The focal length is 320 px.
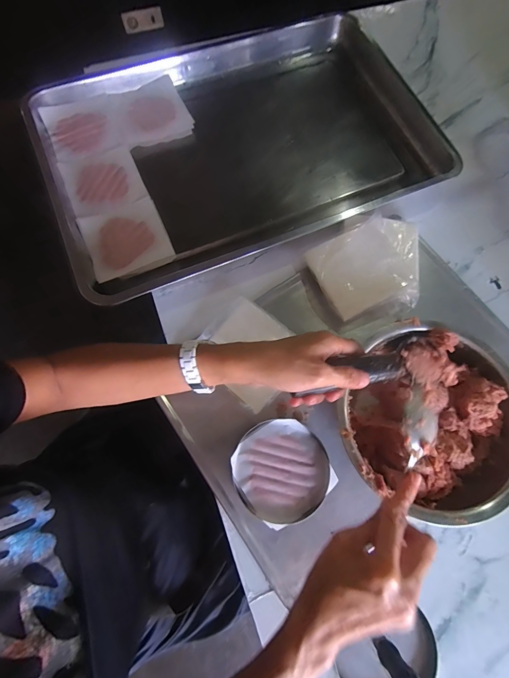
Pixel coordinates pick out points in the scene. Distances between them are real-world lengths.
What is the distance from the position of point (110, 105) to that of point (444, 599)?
83.4cm

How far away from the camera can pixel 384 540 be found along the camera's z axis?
256mm

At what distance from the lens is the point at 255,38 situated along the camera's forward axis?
569 millimetres

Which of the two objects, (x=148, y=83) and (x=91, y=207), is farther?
(x=148, y=83)

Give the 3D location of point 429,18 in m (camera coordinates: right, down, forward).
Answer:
(0.347, -0.637, 0.633)

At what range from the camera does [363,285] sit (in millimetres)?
451

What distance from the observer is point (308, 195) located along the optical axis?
0.519 m

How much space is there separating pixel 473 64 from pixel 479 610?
0.885 m

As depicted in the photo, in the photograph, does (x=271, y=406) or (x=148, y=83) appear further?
(x=148, y=83)

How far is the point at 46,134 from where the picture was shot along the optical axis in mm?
501

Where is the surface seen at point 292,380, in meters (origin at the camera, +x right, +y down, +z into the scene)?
(0.032, 0.035, 0.276)

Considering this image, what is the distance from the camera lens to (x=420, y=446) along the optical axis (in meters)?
0.285

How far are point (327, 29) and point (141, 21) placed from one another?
3.505ft

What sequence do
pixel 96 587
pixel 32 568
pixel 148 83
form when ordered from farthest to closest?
1. pixel 148 83
2. pixel 96 587
3. pixel 32 568

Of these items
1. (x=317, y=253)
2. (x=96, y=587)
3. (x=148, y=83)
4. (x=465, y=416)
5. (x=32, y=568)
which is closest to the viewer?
(x=32, y=568)

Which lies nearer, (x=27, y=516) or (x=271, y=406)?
(x=27, y=516)

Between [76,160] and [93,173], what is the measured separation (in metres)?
0.038

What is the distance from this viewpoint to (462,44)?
62.2 cm

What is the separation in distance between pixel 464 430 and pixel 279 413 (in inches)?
8.31

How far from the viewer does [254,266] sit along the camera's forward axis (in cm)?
48.0

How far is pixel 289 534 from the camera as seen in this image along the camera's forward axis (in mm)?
384

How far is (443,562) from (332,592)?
212 millimetres

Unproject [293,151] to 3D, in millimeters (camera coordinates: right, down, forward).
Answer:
(66, -317, 544)
